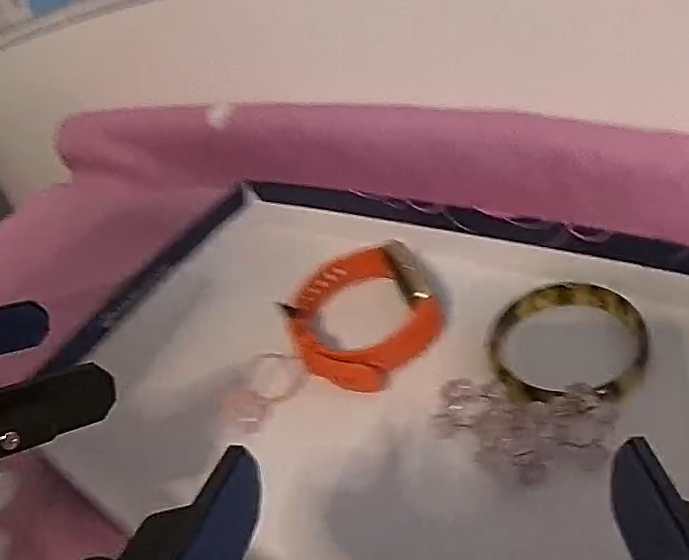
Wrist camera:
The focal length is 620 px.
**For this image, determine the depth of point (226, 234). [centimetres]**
It's roughly 33.7 cm from the lens.

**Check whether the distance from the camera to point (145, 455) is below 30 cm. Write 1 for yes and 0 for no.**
1

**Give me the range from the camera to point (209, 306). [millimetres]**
306 mm from the camera.

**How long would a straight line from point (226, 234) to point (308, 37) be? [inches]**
I get 5.3 in.

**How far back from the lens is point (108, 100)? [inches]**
Point (108, 100) sits about 21.9 in away.

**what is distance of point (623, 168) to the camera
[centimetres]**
Depth: 26.5 cm.

